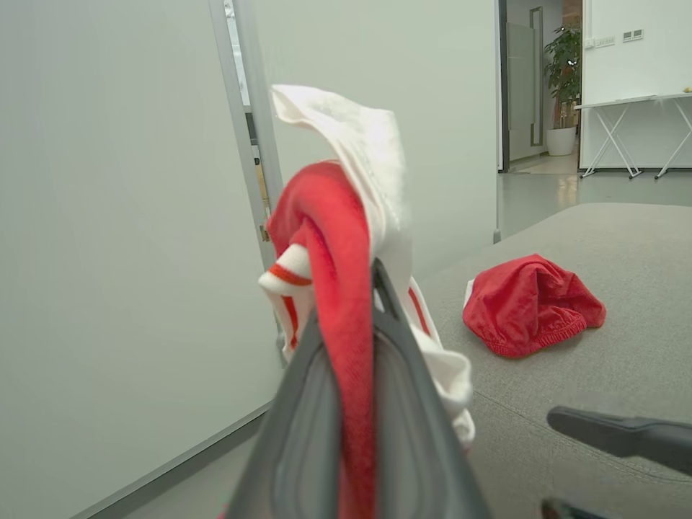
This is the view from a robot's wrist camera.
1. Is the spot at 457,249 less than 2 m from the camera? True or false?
True
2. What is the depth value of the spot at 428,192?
The spot at 428,192 sits about 1.106 m away.
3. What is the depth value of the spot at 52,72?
It's 0.503 m away.
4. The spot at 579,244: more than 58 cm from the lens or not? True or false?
True
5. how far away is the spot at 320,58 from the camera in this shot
It's 0.788 m away.
